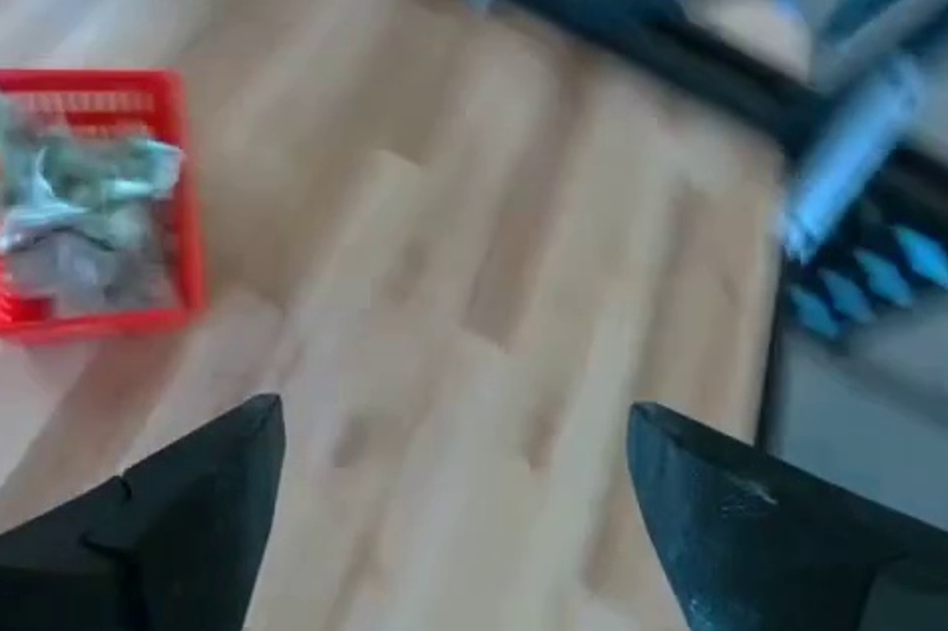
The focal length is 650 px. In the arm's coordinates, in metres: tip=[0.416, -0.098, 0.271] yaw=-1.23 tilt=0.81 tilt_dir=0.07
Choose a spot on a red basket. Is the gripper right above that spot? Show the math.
Red basket: pixel (108, 100)
Spot straight below the gripper: (290, 558)
Offset right in the picture ≈ -0.127 m
Offset up in the picture ≈ 0.237 m
Picture right, in the arm's axes = (cos(yaw), sin(yaw)) = (cos(-1.23), sin(-1.23)) = (0.334, -0.942)
Picture up, in the arm's axes = (-sin(yaw), cos(yaw)) = (0.942, 0.334)
Move = offset right * picture right + offset up * picture up = -0.127 * (0.334, -0.942) + 0.237 * (0.942, 0.334) = (0.181, 0.199) m
Goal = tip + move = (0.416, -0.098) + (0.181, 0.199) = (0.597, 0.101) m
Distance to move = sqrt(0.181^2 + 0.199^2) = 0.269 m
Lined up (within 0.02 m)? 0.269 >= 0.02, so no
